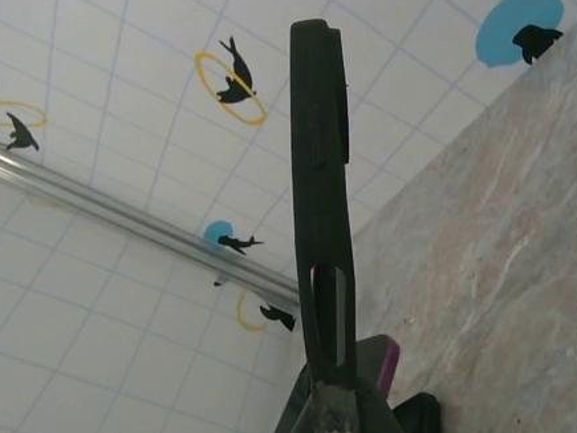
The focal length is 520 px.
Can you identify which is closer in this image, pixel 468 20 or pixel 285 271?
pixel 468 20

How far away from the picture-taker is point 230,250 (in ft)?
2.859

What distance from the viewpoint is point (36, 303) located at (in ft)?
2.455

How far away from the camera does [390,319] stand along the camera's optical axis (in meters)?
0.503

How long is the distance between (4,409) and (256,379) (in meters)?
0.334

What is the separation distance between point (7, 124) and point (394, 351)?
71.2 centimetres

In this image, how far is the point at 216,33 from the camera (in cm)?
55.8

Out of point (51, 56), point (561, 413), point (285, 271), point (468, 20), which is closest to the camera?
point (561, 413)

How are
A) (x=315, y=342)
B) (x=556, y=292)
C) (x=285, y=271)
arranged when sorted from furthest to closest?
(x=285, y=271)
(x=556, y=292)
(x=315, y=342)

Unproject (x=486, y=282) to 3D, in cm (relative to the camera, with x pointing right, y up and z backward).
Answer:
(14.8, -4.9, -37.7)

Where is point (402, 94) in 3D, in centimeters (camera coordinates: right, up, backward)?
(12.3, 13.1, -55.0)

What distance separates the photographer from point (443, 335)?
39.8cm

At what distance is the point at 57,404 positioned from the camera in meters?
0.697

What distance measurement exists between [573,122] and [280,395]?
60.0 centimetres

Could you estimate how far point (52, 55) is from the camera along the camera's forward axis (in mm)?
642

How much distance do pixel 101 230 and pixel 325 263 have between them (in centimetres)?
80.7

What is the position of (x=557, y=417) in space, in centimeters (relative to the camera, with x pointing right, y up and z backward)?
(14.2, -10.6, -26.0)

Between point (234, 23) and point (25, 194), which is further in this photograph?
point (25, 194)

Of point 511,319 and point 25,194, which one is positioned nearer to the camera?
point 511,319

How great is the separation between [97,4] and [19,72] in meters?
0.177

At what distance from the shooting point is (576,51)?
0.400 meters

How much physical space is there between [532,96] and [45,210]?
70.1cm

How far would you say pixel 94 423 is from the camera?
70.2cm
